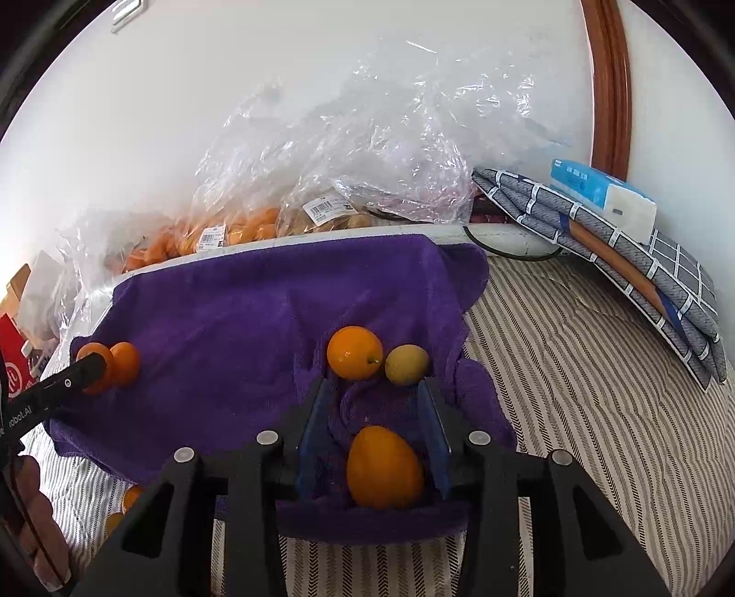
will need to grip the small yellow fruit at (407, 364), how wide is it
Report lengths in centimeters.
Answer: Something like 2.5 centimeters.
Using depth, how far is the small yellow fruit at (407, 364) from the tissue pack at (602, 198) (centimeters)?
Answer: Approximately 27.1 centimeters.
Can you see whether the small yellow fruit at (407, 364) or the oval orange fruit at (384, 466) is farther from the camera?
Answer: The small yellow fruit, I'd say.
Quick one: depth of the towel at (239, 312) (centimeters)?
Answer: Somewhere near 22.0 centimeters.
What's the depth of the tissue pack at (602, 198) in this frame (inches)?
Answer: 8.0 inches.
